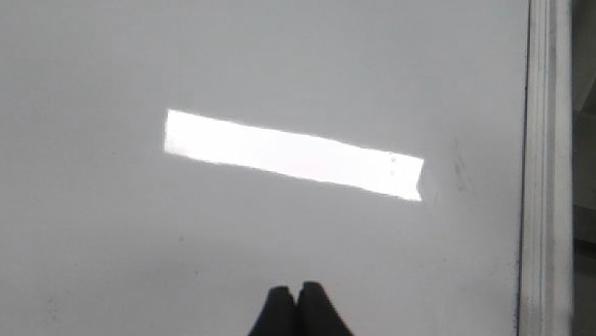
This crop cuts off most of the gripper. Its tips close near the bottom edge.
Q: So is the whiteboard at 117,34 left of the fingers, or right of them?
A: Left
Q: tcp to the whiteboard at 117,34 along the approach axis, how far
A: 120 mm
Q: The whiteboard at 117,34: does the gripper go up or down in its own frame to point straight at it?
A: Up
